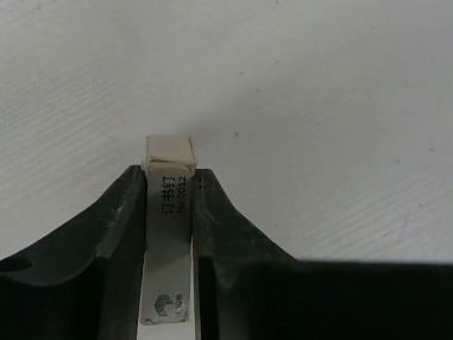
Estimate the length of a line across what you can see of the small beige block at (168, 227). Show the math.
Actual span: about 6.0 cm
Opposite edges: (166, 323), (170, 137)
Span in pixels = sqrt((170 - 166)^2 + (323 - 137)^2) = 186 px
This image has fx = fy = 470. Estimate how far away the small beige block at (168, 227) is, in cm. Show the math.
Depth = focal length * actual span / span in pixels = 470 * 6.0 / 186 = 15.2 cm
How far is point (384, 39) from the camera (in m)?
0.195
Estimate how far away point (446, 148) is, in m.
0.210
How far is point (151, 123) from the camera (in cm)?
18.5
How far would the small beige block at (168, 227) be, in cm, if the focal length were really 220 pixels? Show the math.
Depth = focal length * actual span / span in pixels = 220 * 6.0 / 186 = 7.1 cm
